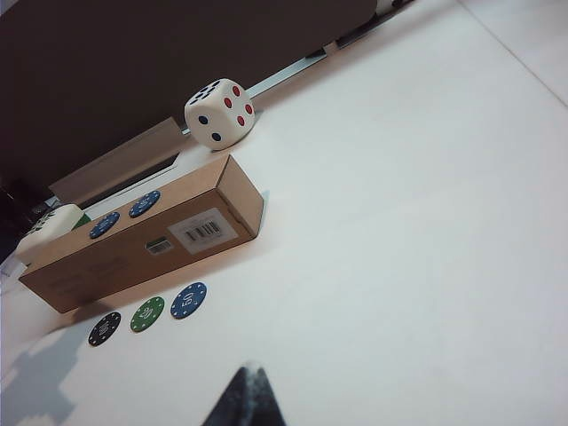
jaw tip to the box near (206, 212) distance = 29.7cm
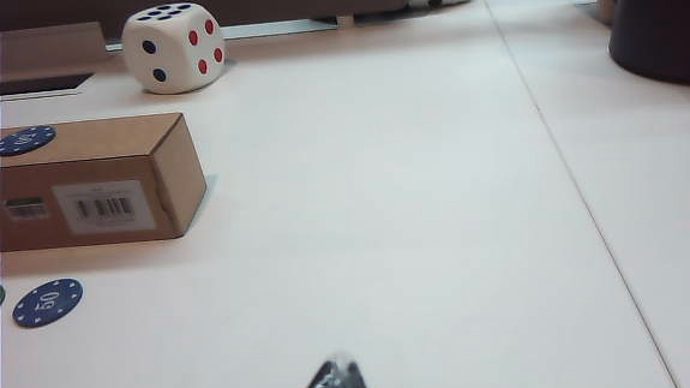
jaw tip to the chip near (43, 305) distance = 31.7cm
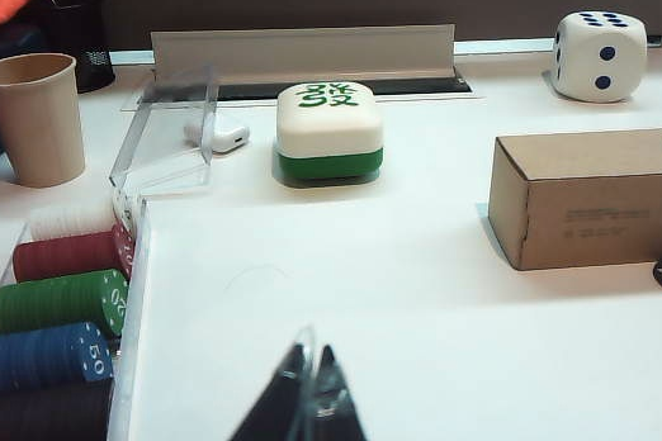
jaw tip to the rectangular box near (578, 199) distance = 29.9cm
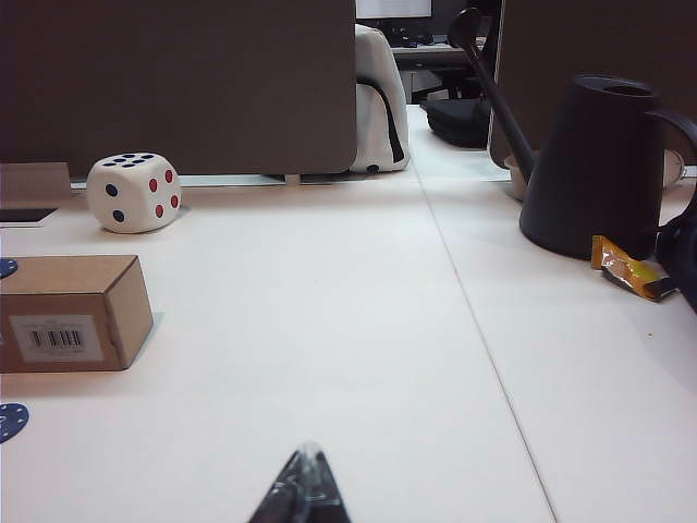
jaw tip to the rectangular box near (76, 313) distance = 32.1cm
